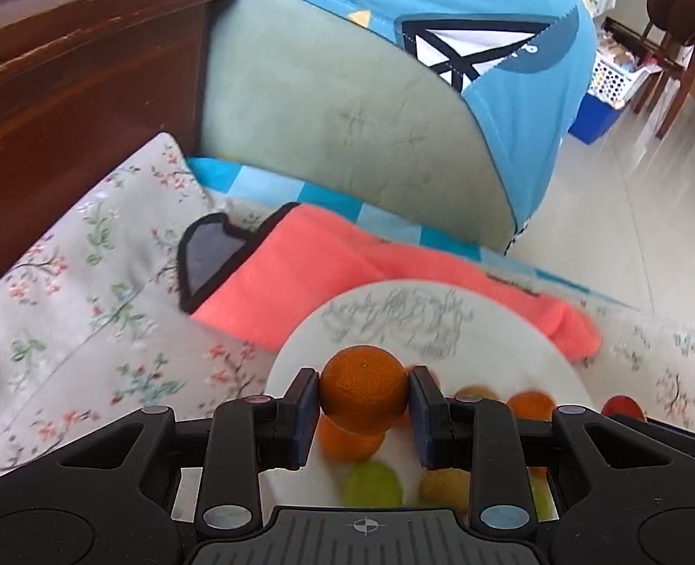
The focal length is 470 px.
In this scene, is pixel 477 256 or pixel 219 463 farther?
pixel 477 256

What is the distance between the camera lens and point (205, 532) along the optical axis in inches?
2.34

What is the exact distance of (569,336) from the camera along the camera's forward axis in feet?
1.06

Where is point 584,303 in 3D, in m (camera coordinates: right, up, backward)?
(0.207, -0.020, -0.379)

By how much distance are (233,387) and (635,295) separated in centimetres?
104.2

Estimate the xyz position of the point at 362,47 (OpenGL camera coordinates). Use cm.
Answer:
(1.0, 18.3, -33.8)

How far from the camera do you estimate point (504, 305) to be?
326 millimetres

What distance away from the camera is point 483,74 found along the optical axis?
31.9 centimetres

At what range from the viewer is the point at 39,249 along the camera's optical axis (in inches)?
9.45

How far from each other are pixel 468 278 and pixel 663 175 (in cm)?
187.9

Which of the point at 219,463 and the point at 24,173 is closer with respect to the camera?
the point at 219,463

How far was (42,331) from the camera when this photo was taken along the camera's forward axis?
0.768ft

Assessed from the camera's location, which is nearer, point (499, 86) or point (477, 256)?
point (499, 86)

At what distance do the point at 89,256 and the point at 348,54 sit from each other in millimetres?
245

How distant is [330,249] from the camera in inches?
12.15

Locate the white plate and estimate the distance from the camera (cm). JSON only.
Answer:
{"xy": [304, 353], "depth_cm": 25.7}

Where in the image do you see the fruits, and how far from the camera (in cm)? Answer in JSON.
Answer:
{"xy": [374, 484], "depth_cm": 20.3}

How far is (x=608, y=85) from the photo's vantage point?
137.8 centimetres

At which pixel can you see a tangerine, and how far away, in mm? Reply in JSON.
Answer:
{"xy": [364, 388], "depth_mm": 135}

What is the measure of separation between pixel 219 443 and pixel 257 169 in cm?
35.0
